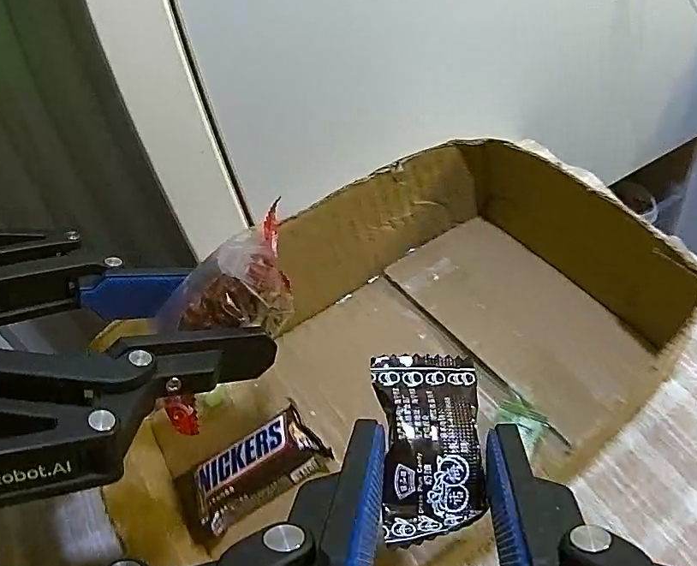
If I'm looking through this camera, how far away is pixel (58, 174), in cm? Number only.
37.1
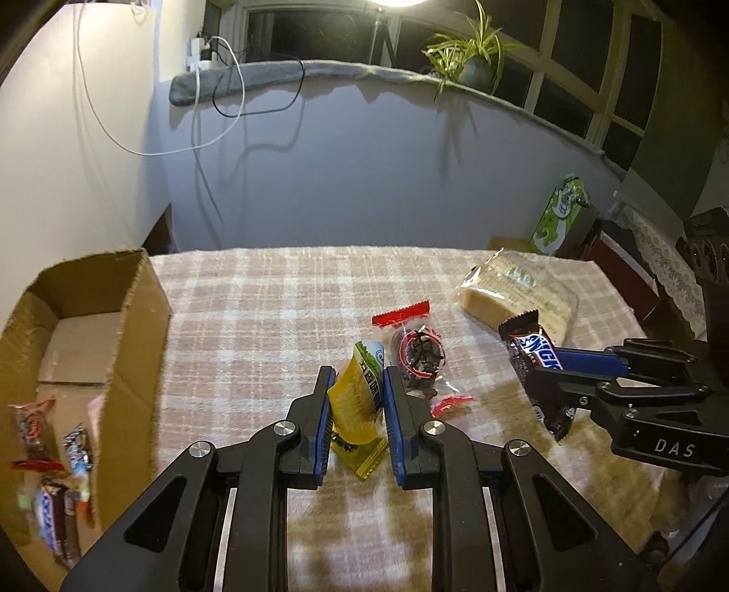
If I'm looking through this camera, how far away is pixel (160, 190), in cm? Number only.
50.0
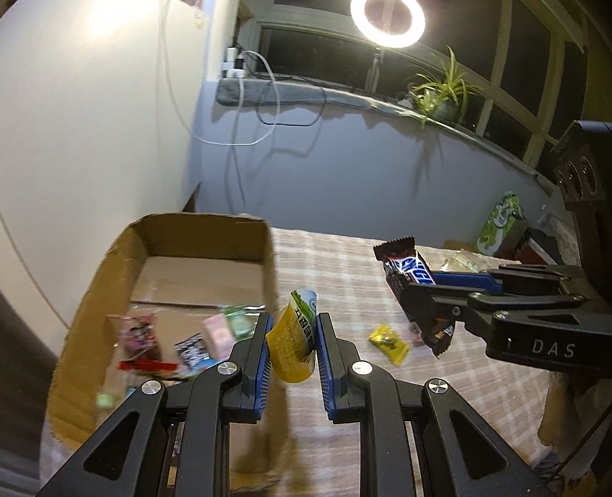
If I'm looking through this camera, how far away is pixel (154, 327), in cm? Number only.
21.1
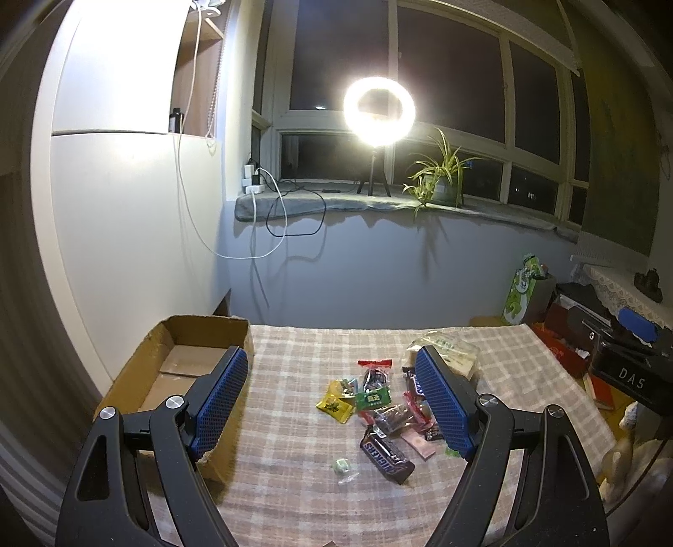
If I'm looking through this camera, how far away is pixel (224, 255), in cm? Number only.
83.2
